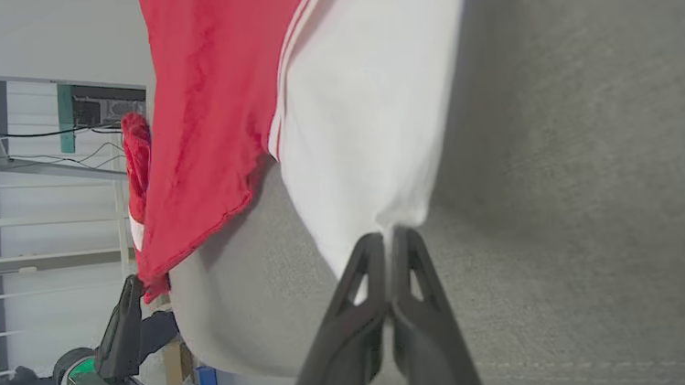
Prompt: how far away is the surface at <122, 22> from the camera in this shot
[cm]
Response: 103 centimetres.

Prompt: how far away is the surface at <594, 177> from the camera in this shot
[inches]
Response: 4 inches.

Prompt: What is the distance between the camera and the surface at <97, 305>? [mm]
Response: 2510 millimetres.

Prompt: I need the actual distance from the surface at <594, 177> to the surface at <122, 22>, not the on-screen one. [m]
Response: 1.14 metres.

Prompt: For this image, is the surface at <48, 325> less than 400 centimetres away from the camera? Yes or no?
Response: Yes.

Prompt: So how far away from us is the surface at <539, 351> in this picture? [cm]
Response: 11 centimetres.

